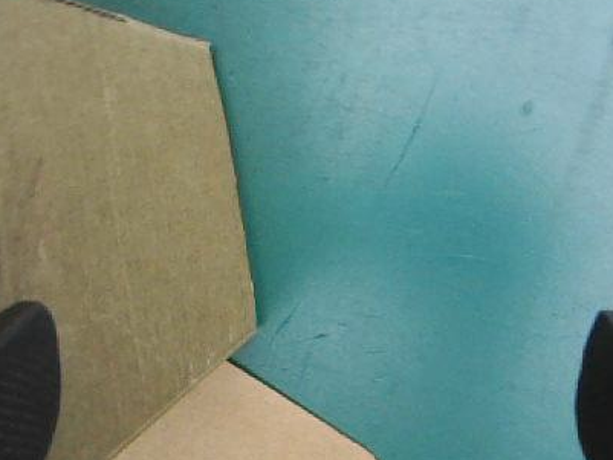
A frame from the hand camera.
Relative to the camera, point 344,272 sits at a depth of 26.6cm.
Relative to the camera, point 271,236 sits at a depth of 27.0cm.
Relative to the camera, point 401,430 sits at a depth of 26.9cm.
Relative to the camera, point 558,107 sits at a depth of 24.6cm.
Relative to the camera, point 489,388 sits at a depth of 26.2cm.
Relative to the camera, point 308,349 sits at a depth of 27.2cm.
